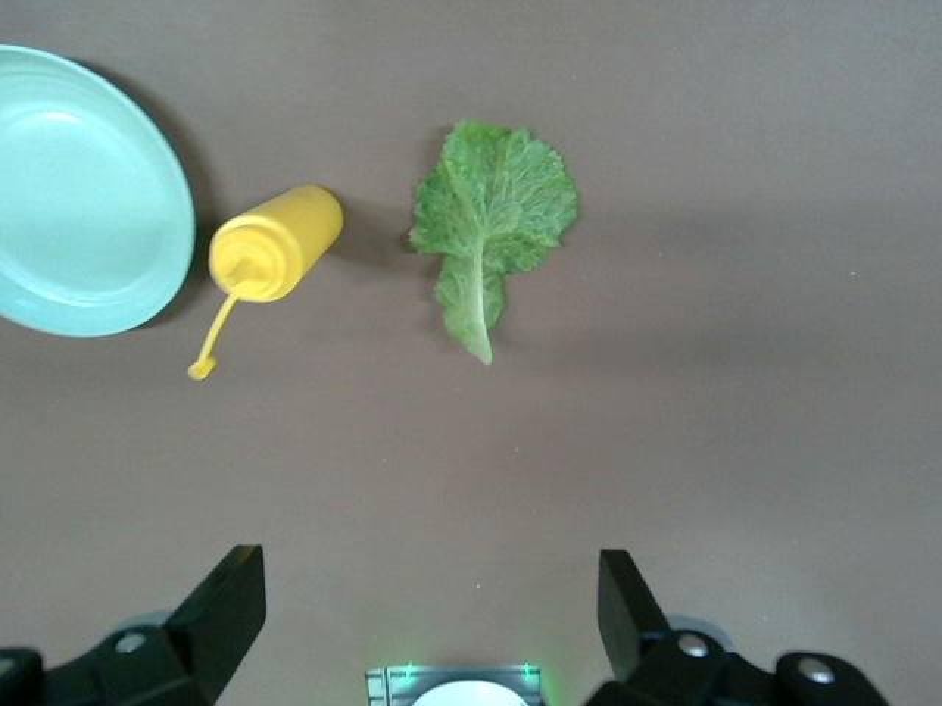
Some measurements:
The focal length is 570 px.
Question: Which side of the frame, right or left, would you cut away to lose the green lettuce leaf while keeping the yellow squeeze bottle at (267, 249)?
1) left
2) right
Answer: 2) right

Question: Would you disagree or agree with calling it a mistake to say the yellow squeeze bottle at (267, 249) is right of the gripper from the camera's view?
1) disagree
2) agree
Answer: 2) agree

